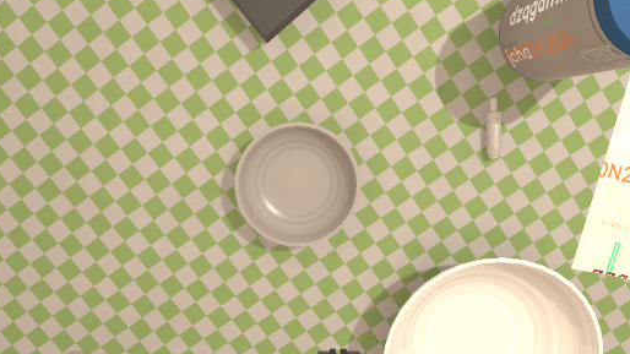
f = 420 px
**Estimate the true distance between the can @ (x=596, y=22) and point (x=231, y=44).
(A) 230 millimeters
(B) 114 millimeters
(C) 57 millimeters
(D) 28 millimeters**
(A) 230 millimeters

**The plug @ (x=493, y=129) and the can @ (x=596, y=22): which is further from the camera?
(A) the plug
(B) the can**
(A) the plug

**From this vantage point, how far off is the bowl @ (x=297, y=184)?
(A) 674 millimeters
(B) 80 millimeters
(C) 331 millimeters
(D) 162 millimeters**
(C) 331 millimeters

**In this picture, how far from the camera is point (x=231, y=44)?
(A) 320 millimeters
(B) 1263 millimeters
(C) 635 millimeters
(D) 161 millimeters**
(A) 320 millimeters

**For the log: distance between the plug @ (x=493, y=129) and the bowl @ (x=297, y=184)?
(A) 102 millimeters
(B) 155 millimeters**
(B) 155 millimeters

**Depth estimate for point (x=175, y=256), please.
(A) 558 millimeters
(B) 338 millimeters
(C) 923 millimeters
(D) 1525 millimeters**
(B) 338 millimeters

